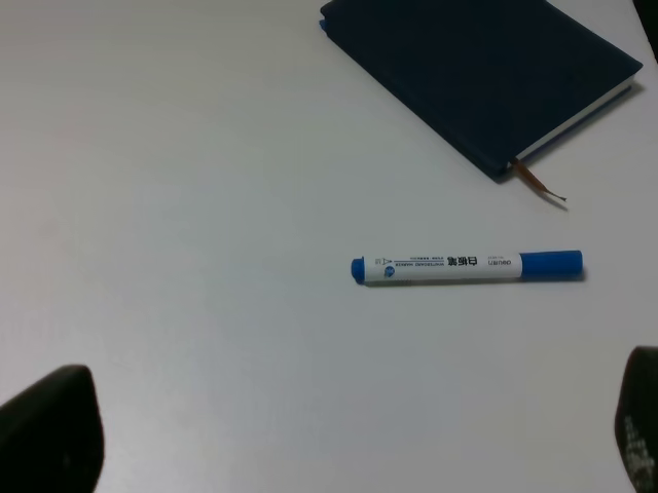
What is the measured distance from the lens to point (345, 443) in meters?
0.336

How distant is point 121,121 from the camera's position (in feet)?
1.536

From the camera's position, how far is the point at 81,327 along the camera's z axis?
376 millimetres

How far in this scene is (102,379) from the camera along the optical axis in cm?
35.7

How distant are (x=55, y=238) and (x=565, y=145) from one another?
14.19 inches

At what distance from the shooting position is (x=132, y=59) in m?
0.505

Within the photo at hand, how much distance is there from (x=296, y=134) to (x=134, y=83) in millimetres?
139

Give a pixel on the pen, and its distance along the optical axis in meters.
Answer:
(468,268), 0.382 meters

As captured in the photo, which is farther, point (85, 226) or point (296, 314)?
point (85, 226)

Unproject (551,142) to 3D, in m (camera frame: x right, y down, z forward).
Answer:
(0.159, -0.079, 0.459)

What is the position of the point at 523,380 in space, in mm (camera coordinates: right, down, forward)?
(108, 74, 357)

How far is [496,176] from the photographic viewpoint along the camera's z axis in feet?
1.437

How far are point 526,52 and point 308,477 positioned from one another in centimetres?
35.3

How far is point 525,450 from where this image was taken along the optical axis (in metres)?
0.335

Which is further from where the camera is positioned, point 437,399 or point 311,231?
point 311,231

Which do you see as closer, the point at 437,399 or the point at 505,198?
the point at 437,399

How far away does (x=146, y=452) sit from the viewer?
0.368ft

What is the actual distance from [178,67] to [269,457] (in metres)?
0.320
